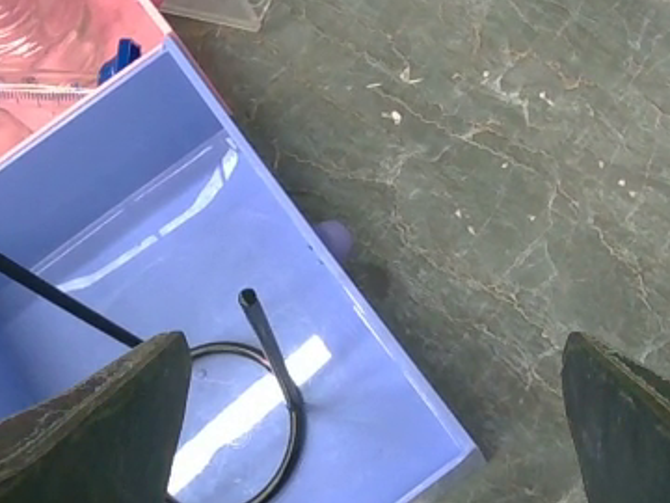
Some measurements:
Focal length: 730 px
For the surface at 114,105 and the surface at 75,304, which is farther from the camera?
The surface at 114,105
What's the distance to the surface at 108,94 from the camera position in inches?
13.2 inches
which one closer to camera, the surface at 304,163 or the surface at 628,459?
The surface at 628,459
the depth at the surface at 492,280 in inches?
13.1 inches
